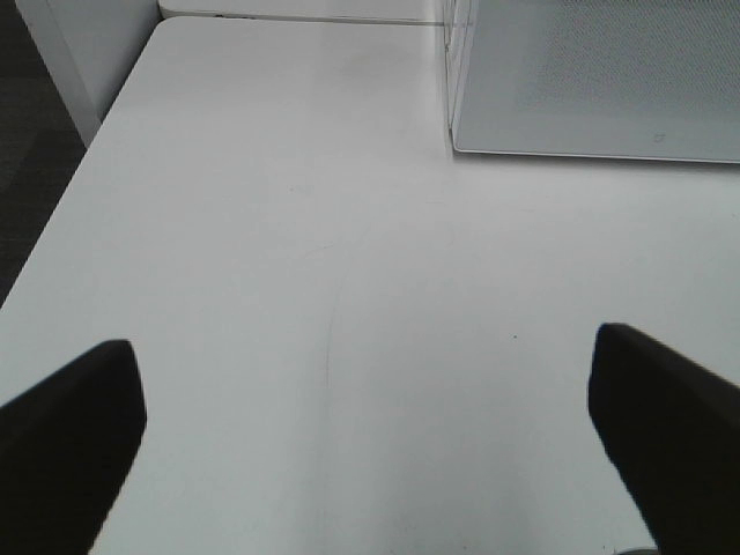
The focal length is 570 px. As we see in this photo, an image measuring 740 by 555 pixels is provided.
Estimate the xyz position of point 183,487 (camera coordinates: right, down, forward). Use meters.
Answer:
(-0.111, 0.142, 0.347)

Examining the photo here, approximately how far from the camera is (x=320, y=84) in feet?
1.998

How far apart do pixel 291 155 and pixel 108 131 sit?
0.601 ft

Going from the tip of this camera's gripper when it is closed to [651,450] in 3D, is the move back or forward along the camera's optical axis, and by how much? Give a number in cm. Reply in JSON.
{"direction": "back", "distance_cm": 1.9}

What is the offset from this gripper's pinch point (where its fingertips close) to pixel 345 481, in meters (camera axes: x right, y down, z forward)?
(-0.014, 0.108, 0.228)

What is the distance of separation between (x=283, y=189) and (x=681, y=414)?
0.443m

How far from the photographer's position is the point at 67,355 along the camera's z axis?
0.402 m

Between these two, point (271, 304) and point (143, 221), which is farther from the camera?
point (143, 221)

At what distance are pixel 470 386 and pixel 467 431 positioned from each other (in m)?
0.032

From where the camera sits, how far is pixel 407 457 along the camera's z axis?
1.175 feet

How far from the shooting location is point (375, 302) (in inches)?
16.98

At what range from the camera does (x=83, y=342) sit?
40.8 centimetres

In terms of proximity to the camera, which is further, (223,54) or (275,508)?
(223,54)

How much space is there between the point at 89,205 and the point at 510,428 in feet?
1.264

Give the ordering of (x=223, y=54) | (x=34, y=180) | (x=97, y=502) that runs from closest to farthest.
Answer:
(x=97, y=502) < (x=223, y=54) < (x=34, y=180)

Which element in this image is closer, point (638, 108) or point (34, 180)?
point (638, 108)

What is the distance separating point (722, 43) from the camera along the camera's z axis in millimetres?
422

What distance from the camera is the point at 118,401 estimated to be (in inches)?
4.34

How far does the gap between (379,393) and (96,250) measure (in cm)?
25.8

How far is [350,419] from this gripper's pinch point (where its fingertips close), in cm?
26.5

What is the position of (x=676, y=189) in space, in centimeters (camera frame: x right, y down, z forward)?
(27.1, -5.5, 50.5)

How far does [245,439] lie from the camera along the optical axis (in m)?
0.365

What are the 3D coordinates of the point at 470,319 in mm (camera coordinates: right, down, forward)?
(76, 50, 422)

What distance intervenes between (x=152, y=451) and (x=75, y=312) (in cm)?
13.0

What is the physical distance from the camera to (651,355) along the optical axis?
0.339 ft

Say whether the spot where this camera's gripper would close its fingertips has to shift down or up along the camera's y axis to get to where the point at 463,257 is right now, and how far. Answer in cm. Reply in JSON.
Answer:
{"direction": "up", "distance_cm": 2.8}

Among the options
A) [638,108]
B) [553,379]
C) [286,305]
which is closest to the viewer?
[553,379]
